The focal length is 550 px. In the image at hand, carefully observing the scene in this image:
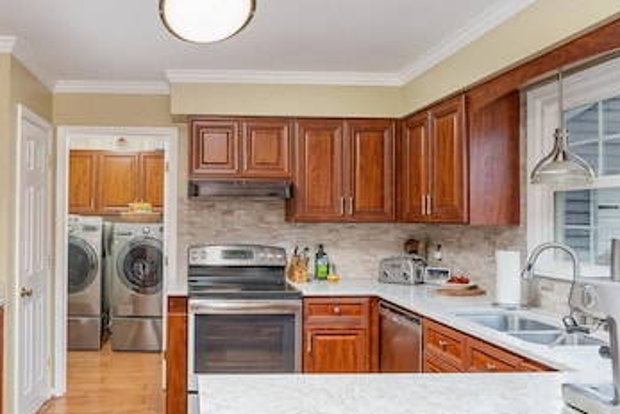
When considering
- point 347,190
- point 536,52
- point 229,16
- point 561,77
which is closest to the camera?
point 229,16

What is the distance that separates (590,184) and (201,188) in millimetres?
2256

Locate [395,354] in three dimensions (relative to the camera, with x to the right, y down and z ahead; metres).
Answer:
(0.48, 0.86, 3.35)

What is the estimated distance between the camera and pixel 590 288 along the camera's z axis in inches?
55.0

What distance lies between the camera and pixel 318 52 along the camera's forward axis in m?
3.43

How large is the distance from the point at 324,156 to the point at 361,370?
147 centimetres

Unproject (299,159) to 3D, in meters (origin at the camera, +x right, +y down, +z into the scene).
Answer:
(-0.09, -0.34, 3.95)

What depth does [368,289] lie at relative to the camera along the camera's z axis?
3.74 metres

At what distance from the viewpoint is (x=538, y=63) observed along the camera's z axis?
270cm

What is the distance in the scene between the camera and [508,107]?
3388 mm

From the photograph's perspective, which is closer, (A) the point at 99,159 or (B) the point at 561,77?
(B) the point at 561,77

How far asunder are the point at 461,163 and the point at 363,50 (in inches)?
34.9

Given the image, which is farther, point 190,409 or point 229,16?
point 190,409

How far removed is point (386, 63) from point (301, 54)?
2.08 feet

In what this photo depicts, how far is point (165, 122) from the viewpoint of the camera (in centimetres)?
408

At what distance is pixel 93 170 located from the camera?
5.45m

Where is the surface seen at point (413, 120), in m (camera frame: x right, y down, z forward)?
(0.68, -0.60, 3.97)

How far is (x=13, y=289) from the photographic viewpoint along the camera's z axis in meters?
3.00

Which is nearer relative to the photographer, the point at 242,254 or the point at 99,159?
the point at 242,254

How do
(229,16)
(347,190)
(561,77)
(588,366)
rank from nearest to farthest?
(229,16)
(588,366)
(561,77)
(347,190)

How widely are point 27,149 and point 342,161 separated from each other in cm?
214

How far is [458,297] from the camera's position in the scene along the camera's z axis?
137 inches

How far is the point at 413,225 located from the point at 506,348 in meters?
2.11
